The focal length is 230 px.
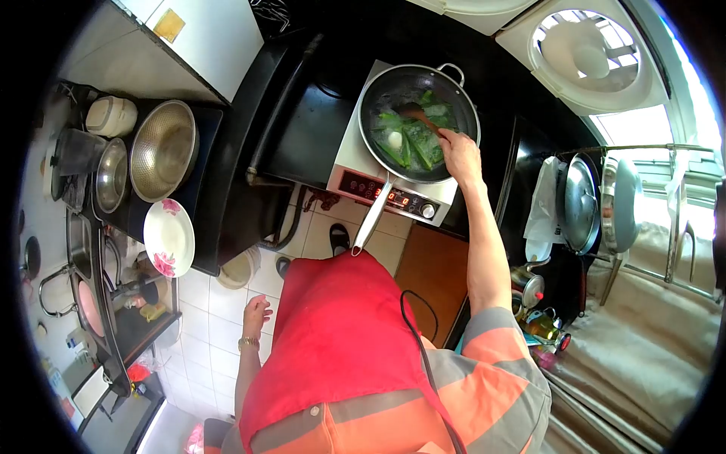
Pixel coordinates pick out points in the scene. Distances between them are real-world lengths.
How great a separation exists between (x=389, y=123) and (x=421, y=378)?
1.851 feet

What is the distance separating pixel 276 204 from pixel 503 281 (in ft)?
3.904

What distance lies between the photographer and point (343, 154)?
1.908ft

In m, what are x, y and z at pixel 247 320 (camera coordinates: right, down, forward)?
(-0.342, 0.228, 0.522)

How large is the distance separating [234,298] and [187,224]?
1.112 m

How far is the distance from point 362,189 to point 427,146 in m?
0.215

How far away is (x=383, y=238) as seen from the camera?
1330 mm

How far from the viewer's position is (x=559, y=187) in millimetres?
576

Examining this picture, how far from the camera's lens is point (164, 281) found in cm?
111.4

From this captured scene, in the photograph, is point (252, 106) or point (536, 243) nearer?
point (252, 106)

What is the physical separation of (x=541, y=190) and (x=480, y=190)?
16.89 inches

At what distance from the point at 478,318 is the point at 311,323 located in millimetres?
268

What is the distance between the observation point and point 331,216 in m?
1.354

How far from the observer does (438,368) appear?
230 millimetres

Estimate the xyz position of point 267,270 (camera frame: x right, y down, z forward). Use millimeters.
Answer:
(-658, 217, 1296)

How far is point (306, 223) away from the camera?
134.4 cm

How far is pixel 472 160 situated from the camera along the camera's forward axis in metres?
0.404

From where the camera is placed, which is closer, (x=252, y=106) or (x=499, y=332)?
(x=499, y=332)

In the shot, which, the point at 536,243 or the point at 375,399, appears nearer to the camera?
the point at 375,399

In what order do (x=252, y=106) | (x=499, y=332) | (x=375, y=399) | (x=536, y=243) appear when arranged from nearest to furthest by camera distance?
(x=375, y=399)
(x=499, y=332)
(x=252, y=106)
(x=536, y=243)

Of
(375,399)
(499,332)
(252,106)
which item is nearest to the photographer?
(375,399)

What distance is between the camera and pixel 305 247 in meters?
1.346

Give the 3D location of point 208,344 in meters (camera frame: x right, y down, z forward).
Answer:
(-1.289, 0.842, 1.304)
